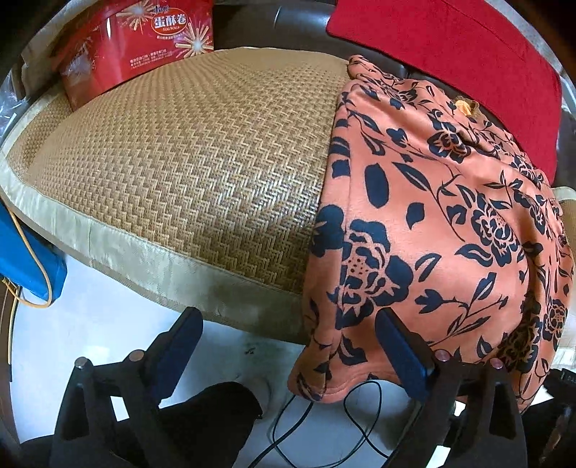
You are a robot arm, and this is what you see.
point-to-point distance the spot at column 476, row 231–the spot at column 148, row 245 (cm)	27.8
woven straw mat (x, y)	column 187, row 155
